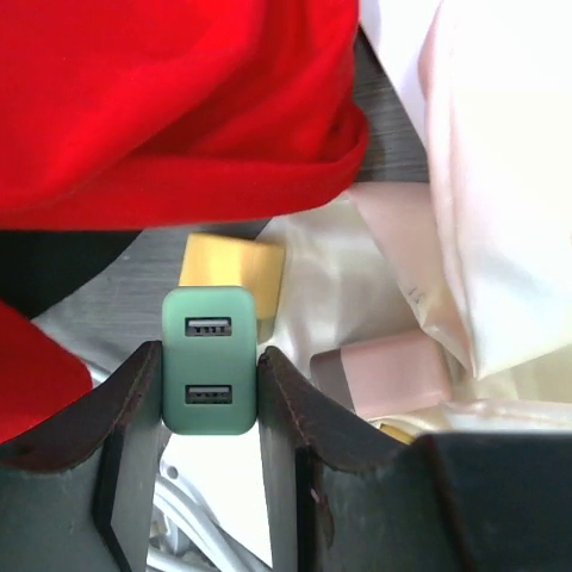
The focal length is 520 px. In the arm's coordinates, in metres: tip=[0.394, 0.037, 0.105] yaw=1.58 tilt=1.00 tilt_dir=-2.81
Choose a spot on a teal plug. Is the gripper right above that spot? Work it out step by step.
Teal plug: pixel (209, 312)
Spot straight below the gripper: (208, 354)
Gap right in the image ~ 0.006 m
Gap up in the image ~ 0.012 m
Image right, in the arm's axes = (cos(yaw), sin(yaw)) = (cos(1.58), sin(1.58)) = (-0.009, 1.000)
Image up, in the arm's axes = (-sin(yaw), cos(yaw)) = (-1.000, -0.009)
Move = gap right * image right + gap up * image up = 0.006 * (-0.009, 1.000) + 0.012 * (-1.000, -0.009) = (-0.012, 0.006) m
Target = tip + move = (0.394, 0.037) + (-0.012, 0.006) = (0.382, 0.043) m
Distance to move = sqrt((-0.012)**2 + 0.006**2) = 0.013 m
Lined up (within 0.02 m)? 0.013 < 0.02, so yes
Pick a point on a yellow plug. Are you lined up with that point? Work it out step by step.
Yellow plug: pixel (227, 261)
Spot straight below the gripper: (208, 354)
Gap right in the image ~ -0.022 m (measured parallel to the ground, though from here the point appears right of the landing spot)
Gap up in the image ~ 0.034 m
Image right, in the arm's axes = (cos(yaw), sin(yaw)) = (cos(1.58), sin(1.58)) = (-0.009, 1.000)
Image up, in the arm's axes = (-sin(yaw), cos(yaw)) = (-1.000, -0.009)
Move = gap right * image right + gap up * image up = -0.022 * (-0.009, 1.000) + 0.034 * (-1.000, -0.009) = (-0.034, -0.022) m
Target = tip + move = (0.394, 0.037) + (-0.034, -0.022) = (0.360, 0.015) m
Distance to move = sqrt((-0.034)**2 + (-0.022)**2) = 0.040 m
Lined up (within 0.02 m)? 0.040 >= 0.02, so no
